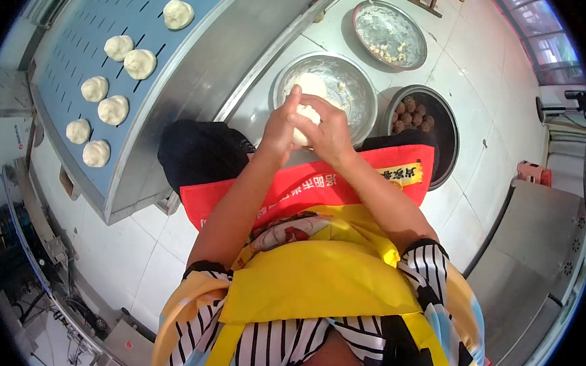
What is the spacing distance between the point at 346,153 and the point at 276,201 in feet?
0.742

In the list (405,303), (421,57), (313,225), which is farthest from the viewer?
(421,57)

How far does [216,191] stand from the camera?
0.396 m

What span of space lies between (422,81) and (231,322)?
1.182 m

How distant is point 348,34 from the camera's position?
73.3 cm

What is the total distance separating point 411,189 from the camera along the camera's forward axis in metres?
0.400

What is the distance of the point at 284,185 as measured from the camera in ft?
1.636

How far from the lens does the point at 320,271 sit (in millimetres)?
230

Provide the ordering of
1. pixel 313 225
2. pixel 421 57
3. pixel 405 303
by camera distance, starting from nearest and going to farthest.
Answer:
pixel 405 303 < pixel 313 225 < pixel 421 57

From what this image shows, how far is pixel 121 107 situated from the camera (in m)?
0.297

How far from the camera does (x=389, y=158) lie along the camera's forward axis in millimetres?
441

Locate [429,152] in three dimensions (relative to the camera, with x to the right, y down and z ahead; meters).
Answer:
(0.313, -0.070, 0.393)

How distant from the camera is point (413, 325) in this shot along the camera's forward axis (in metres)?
0.152

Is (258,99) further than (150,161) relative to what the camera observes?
Yes

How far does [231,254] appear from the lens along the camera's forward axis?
0.307m

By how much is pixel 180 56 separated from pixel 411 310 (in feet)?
1.691

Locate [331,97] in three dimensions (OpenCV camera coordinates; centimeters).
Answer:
(15.8, -34.7, 77.8)

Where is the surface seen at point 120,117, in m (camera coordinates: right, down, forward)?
(-0.365, -0.140, 0.304)

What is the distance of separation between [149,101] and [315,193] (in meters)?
0.411

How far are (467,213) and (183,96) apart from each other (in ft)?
4.849

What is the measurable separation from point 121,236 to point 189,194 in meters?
0.995
